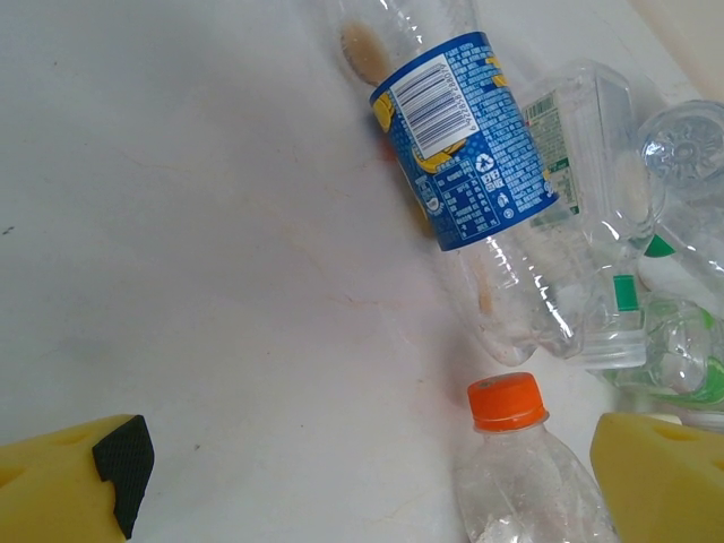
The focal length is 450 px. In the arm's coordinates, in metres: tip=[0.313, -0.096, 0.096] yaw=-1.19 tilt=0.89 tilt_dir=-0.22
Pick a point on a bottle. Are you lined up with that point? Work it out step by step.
Bottle: pixel (446, 110)
Where the gripper would land if lowered vertically: (241, 417)
Error right in the image ≈ 0.056 m
Error up in the image ≈ 0.114 m
Image right, in the arm's axes = (cos(yaw), sin(yaw)) = (cos(-1.19), sin(-1.19)) = (0.372, -0.928)
Image up, in the arm's axes = (-sin(yaw), cos(yaw)) = (0.928, 0.372)
Move = error right × image right + error up × image up = 0.056 × (0.372, -0.928) + 0.114 × (0.928, 0.372) = (0.127, -0.010) m
Target = tip + move = (0.313, -0.096) + (0.127, -0.010) = (0.440, -0.106) m
Length of the move = √(0.127² + (-0.010)²) = 0.127 m
Lined up (within 0.02 m)? 0.127 ≥ 0.02, so no
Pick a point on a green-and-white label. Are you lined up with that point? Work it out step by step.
Green-and-white label: pixel (541, 115)
Where the gripper would land if lowered vertically: (241, 417)
Error right in the image ≈ 0.145 m
Error up in the image ≈ 0.151 m
Image right, in the arm's axes = (cos(yaw), sin(yaw)) = (cos(-1.19), sin(-1.19)) = (0.372, -0.928)
Image up, in the arm's axes = (-sin(yaw), cos(yaw)) = (0.928, 0.372)
Move = error right × image right + error up × image up = 0.145 × (0.372, -0.928) + 0.151 × (0.928, 0.372) = (0.194, -0.078) m
Target = tip + move = (0.313, -0.096) + (0.194, -0.078) = (0.507, -0.174) m
Length of the move = √(0.194² + (-0.078)²) = 0.209 m
Lined up (within 0.02 m)? 0.209 ≥ 0.02, so no
